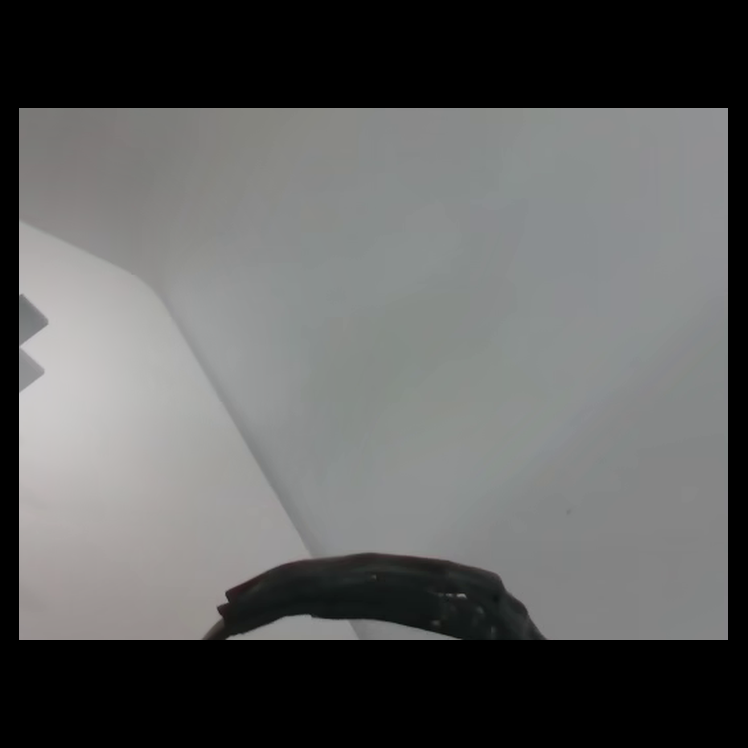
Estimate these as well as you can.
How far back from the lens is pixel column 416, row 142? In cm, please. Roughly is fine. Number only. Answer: 62
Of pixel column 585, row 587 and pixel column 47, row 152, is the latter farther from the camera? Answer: Yes
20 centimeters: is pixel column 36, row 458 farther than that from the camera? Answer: Yes
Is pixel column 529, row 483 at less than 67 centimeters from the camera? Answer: Yes
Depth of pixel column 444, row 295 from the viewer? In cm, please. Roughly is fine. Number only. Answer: 57
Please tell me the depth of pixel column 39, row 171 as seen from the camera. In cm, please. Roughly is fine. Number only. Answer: 99
